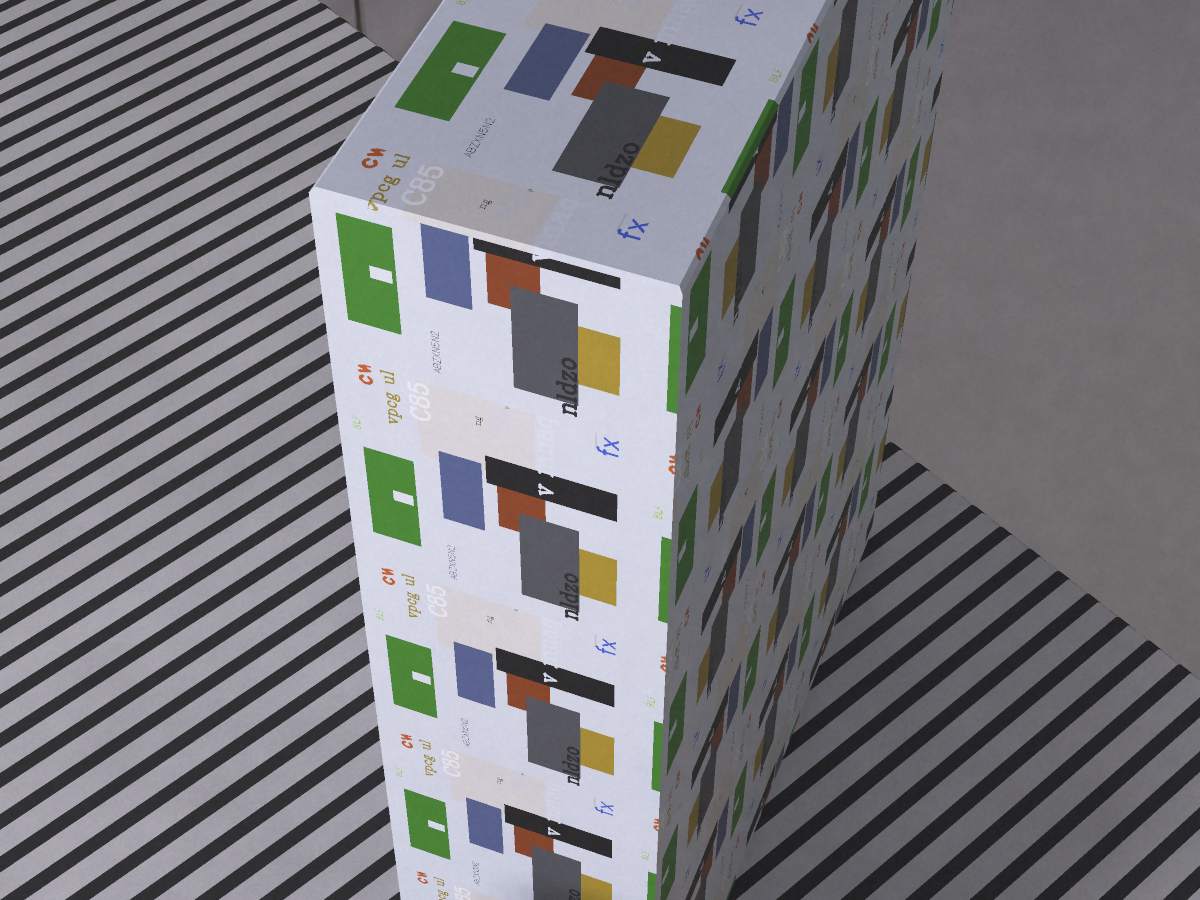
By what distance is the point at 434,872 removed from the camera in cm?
47.7

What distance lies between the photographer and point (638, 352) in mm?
330

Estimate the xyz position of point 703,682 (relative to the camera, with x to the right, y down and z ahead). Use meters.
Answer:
(0.020, 0.046, 0.431)

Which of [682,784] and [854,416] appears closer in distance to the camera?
[682,784]

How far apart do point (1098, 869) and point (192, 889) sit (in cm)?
23.5

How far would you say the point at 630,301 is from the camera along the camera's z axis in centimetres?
32.2

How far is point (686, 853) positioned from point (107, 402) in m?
0.284

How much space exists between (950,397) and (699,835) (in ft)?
3.725

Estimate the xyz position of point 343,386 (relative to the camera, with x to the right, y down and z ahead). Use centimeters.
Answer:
(-4.3, -1.1, 36.3)

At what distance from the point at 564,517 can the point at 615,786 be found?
0.078 meters

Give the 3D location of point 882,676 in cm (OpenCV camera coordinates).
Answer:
(7.9, 6.3, 61.0)

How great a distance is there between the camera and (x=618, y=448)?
0.348m

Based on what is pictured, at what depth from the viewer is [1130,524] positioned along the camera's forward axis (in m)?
1.511

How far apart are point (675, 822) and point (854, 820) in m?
0.144

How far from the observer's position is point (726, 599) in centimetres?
42.9

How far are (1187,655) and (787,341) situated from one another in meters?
1.095

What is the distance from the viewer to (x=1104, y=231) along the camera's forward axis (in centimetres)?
170.3

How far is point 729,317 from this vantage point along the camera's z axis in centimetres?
35.4

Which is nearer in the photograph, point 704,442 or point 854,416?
point 704,442

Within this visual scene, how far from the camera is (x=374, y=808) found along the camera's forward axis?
1.907 feet

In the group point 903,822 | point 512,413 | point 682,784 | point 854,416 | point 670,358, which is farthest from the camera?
point 903,822

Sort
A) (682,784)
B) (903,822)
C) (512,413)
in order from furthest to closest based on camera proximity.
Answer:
(903,822) → (682,784) → (512,413)
